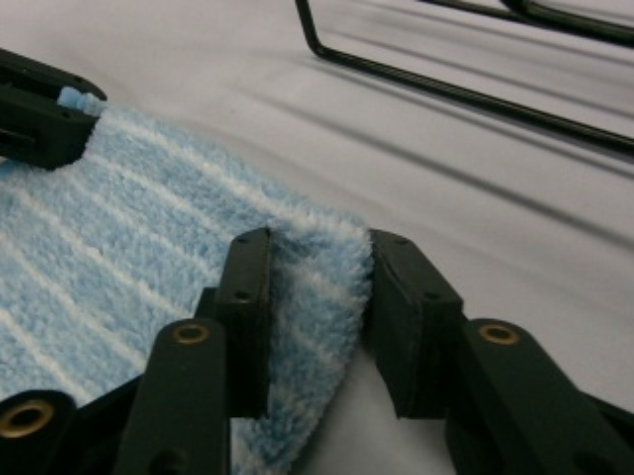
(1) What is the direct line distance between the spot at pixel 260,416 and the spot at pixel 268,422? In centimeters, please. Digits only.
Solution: 1.1
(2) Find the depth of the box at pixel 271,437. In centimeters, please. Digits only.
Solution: Not in frame
